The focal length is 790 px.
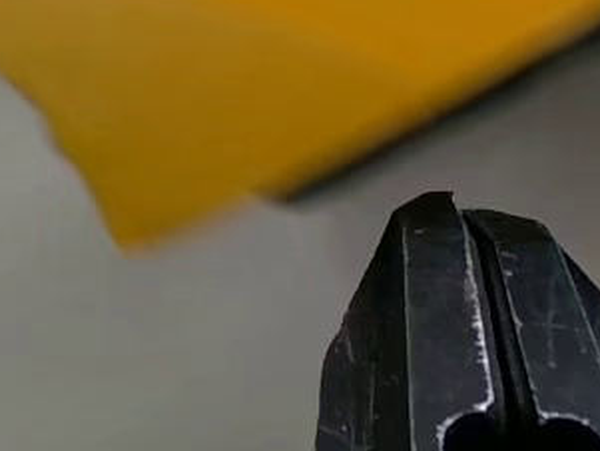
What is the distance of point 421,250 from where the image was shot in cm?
7.7

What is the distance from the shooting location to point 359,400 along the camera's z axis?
0.064m

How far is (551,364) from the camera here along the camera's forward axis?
0.063 meters

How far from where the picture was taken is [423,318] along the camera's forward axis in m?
0.068

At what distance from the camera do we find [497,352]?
66 mm
